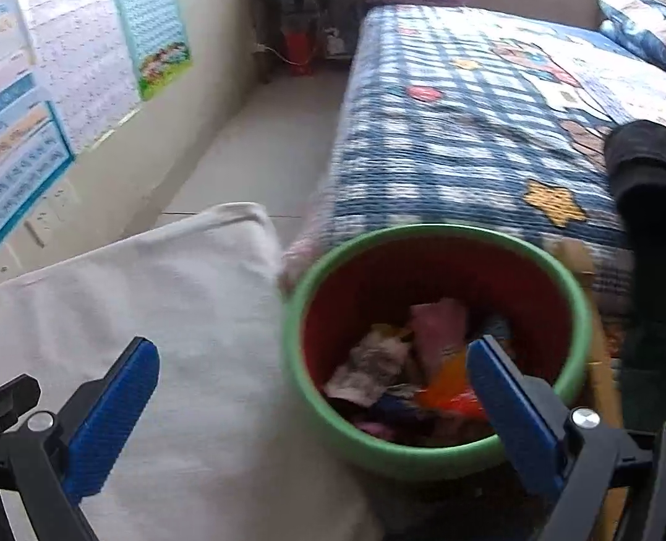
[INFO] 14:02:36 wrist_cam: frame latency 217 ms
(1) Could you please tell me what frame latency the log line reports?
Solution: 217 ms
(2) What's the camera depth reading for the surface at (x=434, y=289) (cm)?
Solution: 40.3 centimetres
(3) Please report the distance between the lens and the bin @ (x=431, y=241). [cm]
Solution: 37.8 centimetres
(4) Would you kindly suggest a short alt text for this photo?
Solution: Gripper near a tub beside a bed
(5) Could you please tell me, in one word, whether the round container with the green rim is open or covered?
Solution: Open
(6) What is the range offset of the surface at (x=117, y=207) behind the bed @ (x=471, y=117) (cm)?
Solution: 45.2 centimetres
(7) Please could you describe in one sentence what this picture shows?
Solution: Two blue-padded gripper fingers are in the foreground of a room, with a green-rimmed container holding crumpled, colourful items between a white cloth-covered surface and a bed with a blue and white checked cover.
